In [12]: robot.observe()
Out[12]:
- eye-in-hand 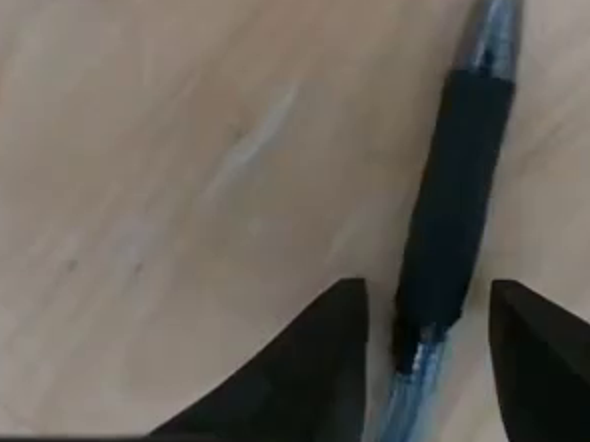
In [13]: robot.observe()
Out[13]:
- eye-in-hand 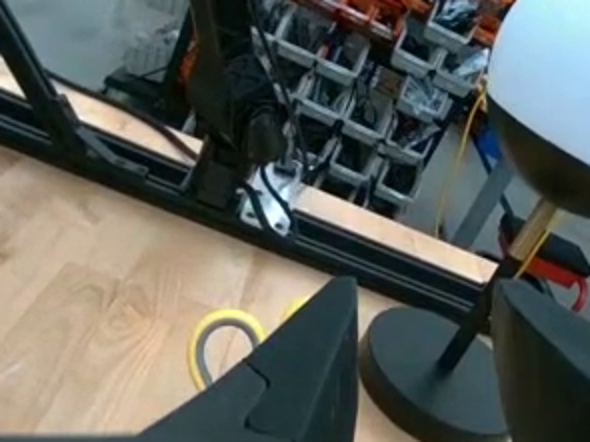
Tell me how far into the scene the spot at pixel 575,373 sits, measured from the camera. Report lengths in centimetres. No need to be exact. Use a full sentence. The spot at pixel 575,373 has a depth from the camera of 7 cm.
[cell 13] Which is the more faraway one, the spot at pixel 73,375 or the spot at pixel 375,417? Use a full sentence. Measured from the camera, the farther of the spot at pixel 73,375 and the spot at pixel 375,417 is the spot at pixel 375,417.
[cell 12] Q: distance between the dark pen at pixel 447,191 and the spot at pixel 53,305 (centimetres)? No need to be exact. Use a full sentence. Taking depth into account, the dark pen at pixel 447,191 and the spot at pixel 53,305 are 6 cm apart.
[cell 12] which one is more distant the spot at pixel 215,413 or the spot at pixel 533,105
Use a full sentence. Comparing how far the spot at pixel 215,413 and the spot at pixel 533,105 are from the camera, the farther is the spot at pixel 533,105.
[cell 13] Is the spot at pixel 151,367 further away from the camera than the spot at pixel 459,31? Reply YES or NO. NO
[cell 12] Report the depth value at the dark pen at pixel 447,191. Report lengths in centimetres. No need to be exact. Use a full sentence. The camera is separated from the dark pen at pixel 447,191 by 9 cm.
